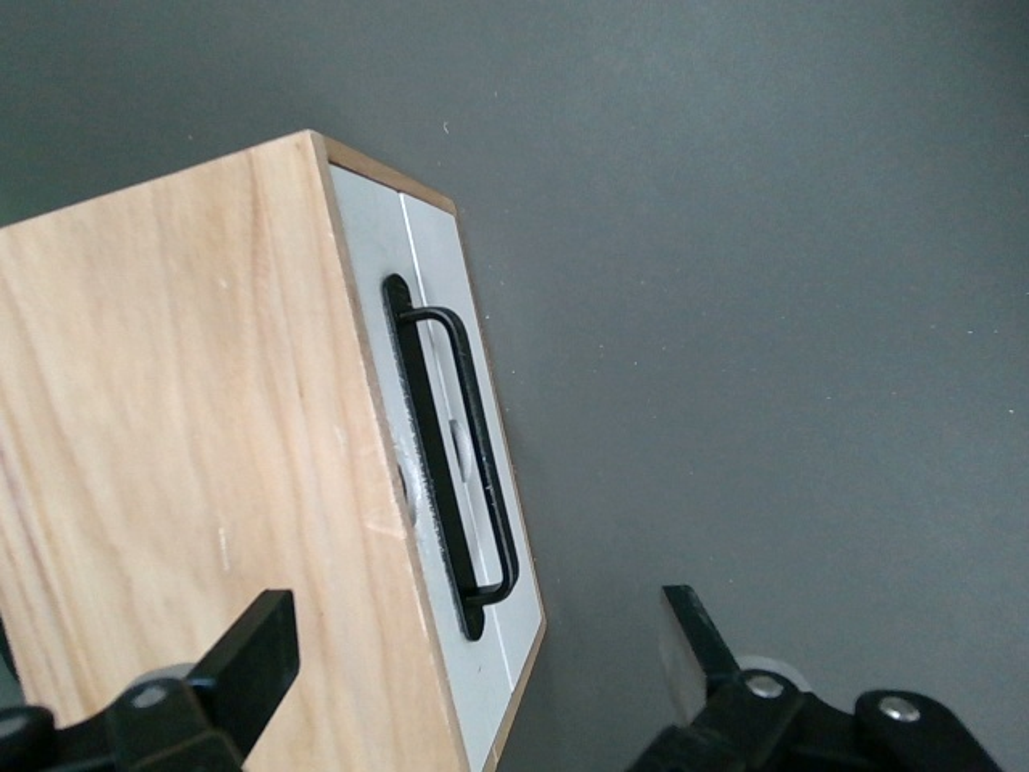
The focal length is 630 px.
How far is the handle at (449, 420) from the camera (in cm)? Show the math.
Physical size ≈ 16.6 cm
Edge pixels: (423, 307), (492, 603)
Apparent size = √((492 - 423)² + (603 - 307)²) = 304 px
Depth = focal length × physical size / apparent size = 630 × 16.6 / 304 = 34.4 cm
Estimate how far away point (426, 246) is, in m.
0.40
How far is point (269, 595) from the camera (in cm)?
14.4
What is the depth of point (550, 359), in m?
0.48
